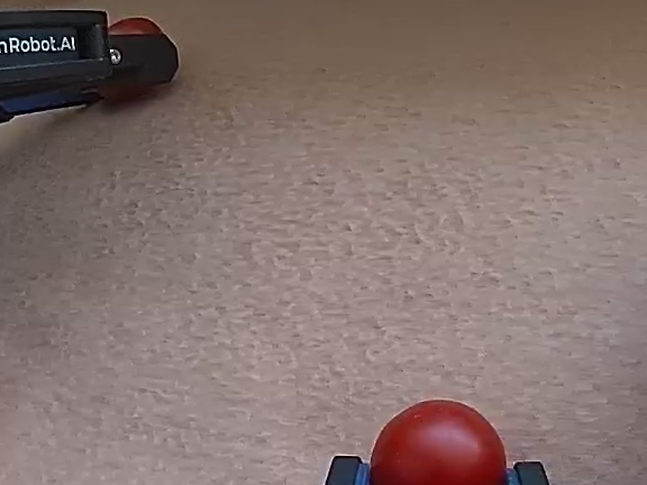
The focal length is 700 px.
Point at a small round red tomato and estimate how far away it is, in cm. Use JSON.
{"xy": [438, 456], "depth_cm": 11.5}
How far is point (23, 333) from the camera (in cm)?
17.3
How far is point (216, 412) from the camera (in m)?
0.149
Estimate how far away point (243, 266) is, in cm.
17.5
